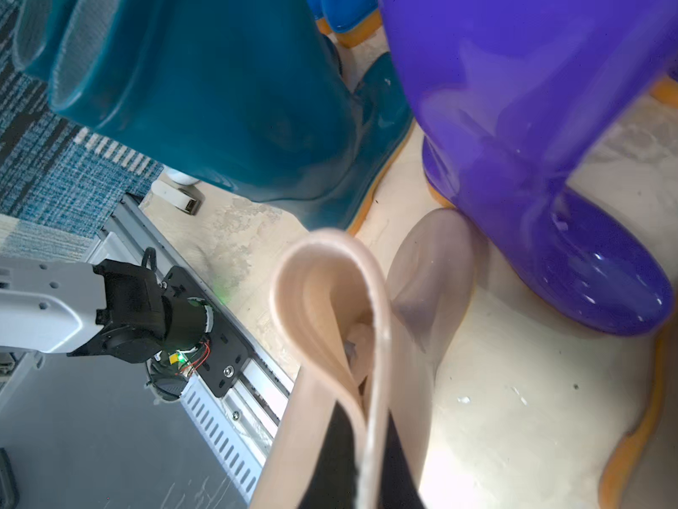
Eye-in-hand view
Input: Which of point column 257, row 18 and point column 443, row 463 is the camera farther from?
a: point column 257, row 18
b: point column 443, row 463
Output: b
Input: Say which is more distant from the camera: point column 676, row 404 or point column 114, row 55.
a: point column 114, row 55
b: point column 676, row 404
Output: b
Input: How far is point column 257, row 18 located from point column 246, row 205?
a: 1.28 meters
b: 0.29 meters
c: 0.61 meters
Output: b
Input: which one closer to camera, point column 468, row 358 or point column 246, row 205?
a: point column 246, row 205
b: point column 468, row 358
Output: b
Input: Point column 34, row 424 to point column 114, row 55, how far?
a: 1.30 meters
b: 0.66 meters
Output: b
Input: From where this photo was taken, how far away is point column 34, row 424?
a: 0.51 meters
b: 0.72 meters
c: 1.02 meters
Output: a
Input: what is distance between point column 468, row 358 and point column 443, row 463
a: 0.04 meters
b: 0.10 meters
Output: b
